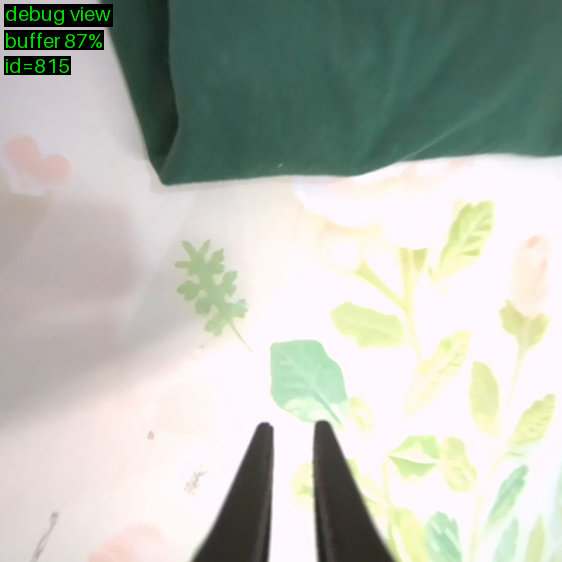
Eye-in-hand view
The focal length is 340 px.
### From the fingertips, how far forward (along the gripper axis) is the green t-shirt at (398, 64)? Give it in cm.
8.3 centimetres

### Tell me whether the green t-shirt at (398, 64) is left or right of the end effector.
Right

